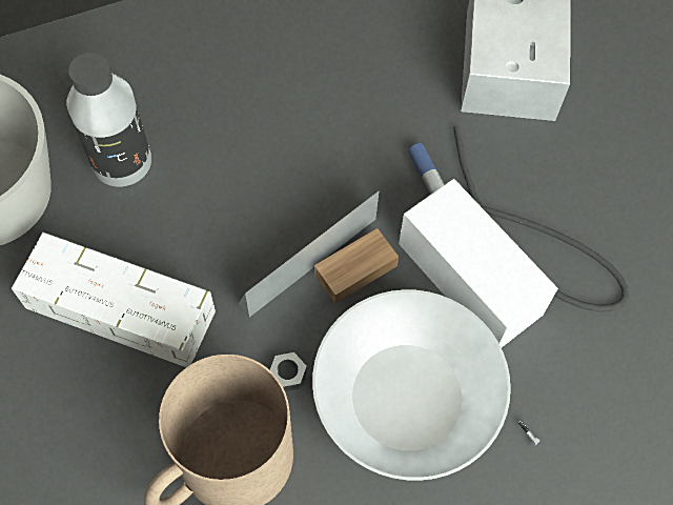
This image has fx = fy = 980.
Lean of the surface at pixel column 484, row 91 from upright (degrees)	0
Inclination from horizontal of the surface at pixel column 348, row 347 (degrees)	52
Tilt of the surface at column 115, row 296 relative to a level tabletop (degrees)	0
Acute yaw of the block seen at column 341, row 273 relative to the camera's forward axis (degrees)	54
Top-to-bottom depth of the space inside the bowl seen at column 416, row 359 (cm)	3.9
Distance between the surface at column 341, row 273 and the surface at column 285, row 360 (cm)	8.4
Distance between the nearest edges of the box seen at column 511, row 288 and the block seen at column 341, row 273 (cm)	1.3
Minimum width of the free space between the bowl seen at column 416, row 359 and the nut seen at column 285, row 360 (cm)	2.2
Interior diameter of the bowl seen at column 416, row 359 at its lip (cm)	14.1
